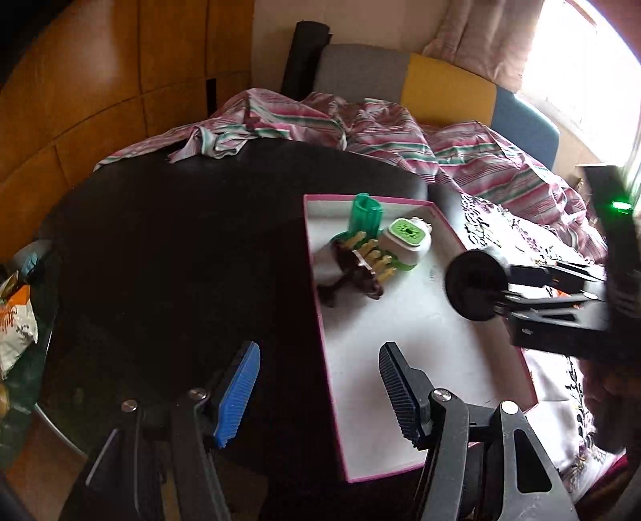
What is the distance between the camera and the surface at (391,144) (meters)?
0.585 m or so.
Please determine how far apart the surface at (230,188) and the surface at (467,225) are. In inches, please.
Looks like 15.6 in.
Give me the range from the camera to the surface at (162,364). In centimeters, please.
That's 17.6 cm.
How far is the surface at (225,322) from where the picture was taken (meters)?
Estimated at 0.212 m.
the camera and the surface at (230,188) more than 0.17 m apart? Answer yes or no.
yes
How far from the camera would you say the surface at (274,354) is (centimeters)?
The camera is 19.7 cm from the surface at (274,354).
